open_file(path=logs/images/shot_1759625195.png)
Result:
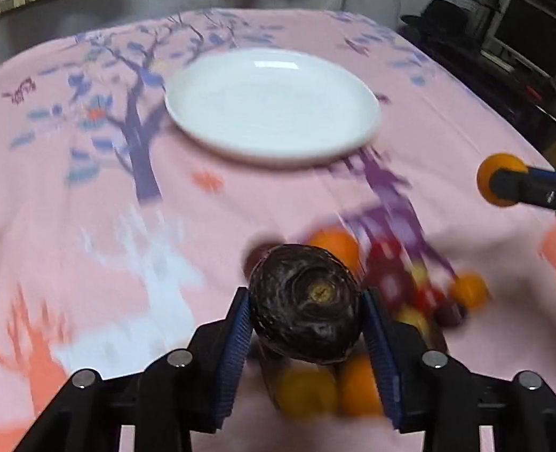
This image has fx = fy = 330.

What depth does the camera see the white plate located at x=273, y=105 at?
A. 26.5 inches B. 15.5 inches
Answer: B
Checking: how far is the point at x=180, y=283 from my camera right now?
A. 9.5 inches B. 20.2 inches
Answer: A
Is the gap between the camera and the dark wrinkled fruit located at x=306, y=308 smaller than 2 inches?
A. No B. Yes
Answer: A
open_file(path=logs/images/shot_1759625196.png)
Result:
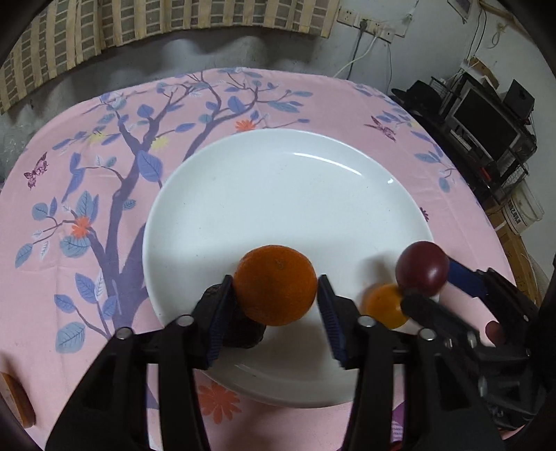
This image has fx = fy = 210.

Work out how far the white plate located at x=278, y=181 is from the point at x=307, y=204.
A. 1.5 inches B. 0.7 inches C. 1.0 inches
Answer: A
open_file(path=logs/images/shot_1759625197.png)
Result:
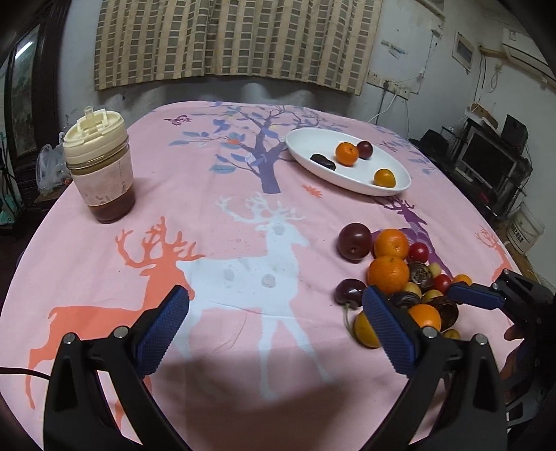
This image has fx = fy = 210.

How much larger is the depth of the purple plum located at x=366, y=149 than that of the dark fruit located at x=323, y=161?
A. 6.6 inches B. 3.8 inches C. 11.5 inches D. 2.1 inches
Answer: B
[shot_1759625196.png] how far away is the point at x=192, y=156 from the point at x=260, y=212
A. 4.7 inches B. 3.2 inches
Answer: B
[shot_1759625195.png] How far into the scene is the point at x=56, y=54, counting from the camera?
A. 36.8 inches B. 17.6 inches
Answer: B
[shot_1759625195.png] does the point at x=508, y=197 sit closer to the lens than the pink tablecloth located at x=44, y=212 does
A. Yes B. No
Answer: A
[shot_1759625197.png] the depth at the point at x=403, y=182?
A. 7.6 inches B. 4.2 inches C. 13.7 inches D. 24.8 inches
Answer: C
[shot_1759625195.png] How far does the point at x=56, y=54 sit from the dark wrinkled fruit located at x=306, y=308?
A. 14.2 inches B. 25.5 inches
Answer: B
